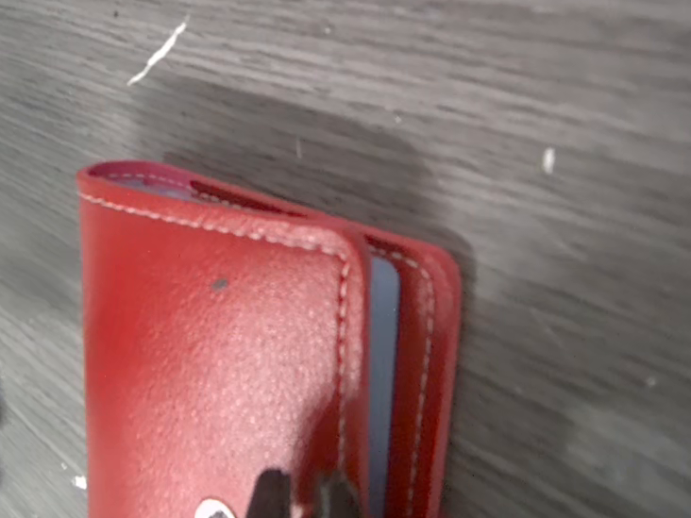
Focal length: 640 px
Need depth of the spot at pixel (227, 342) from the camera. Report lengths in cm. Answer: 10.3
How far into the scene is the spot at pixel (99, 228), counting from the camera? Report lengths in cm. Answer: 11.1
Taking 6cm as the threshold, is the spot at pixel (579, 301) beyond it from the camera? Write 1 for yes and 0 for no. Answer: 1
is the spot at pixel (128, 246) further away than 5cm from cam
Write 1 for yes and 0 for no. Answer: 1
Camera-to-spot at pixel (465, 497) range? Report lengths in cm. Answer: 10.7
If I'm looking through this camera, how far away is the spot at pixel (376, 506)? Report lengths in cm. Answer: 10.8
